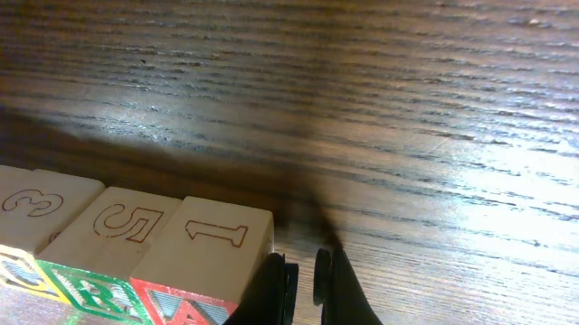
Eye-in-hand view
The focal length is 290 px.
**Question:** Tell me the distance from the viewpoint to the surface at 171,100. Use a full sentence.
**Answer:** The surface at 171,100 appears at a camera distance of 77 mm.

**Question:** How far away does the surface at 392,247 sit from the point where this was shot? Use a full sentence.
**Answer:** The distance from the camera to the surface at 392,247 is 91 mm.

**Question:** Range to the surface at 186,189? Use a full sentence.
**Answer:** Measured from the camera, the surface at 186,189 is 96 mm away.

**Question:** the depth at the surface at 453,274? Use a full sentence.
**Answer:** The surface at 453,274 has a depth from the camera of 92 mm.

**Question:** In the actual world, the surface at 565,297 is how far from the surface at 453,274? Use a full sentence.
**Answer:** As the crow flies, the surface at 565,297 to the surface at 453,274 is 31 mm.

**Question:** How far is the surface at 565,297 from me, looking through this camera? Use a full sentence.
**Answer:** Measured from the camera, the surface at 565,297 is 87 mm away.

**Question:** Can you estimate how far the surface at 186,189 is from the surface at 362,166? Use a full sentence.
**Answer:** As the crow flies, the surface at 362,166 to the surface at 186,189 is 56 mm.

